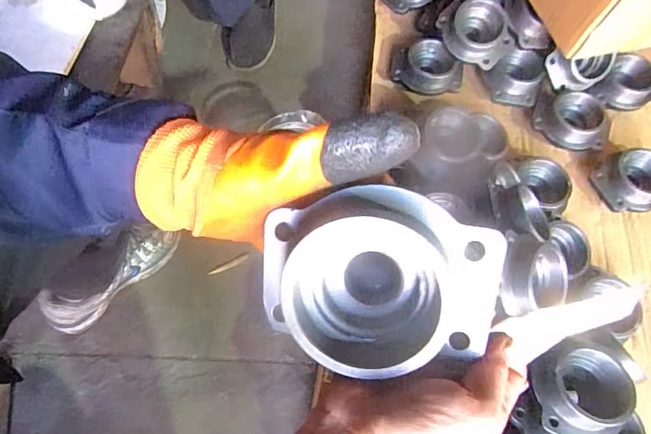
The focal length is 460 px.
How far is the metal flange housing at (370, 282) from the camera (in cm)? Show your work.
Opposite edges: (262, 278), (502, 278)
Actual size ≈ 13.2 cm
Size in pixels = 502 - 262 = 240 px
Distance from the camera = focal length · actual size / size in pixels = 460 · 13.2 / 240 = 25.3 cm
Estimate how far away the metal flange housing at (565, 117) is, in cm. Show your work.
Opposite edges: (531, 122), (610, 122)
Actual size ≈ 13.5 cm
Size in pixels = 610 - 531 = 79 px
Distance from the camera = focal length · actual size / size in pixels = 460 · 13.5 / 79 = 78.6 cm
